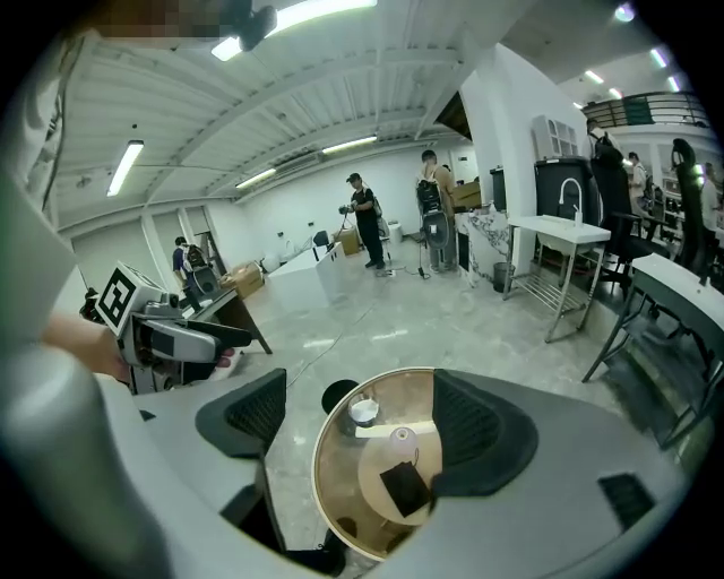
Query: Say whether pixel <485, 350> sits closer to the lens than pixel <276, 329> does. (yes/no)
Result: yes
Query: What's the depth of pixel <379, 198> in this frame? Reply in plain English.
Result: Depth: 4.72 m.
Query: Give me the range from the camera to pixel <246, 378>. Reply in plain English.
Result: Close to 1.32 m.
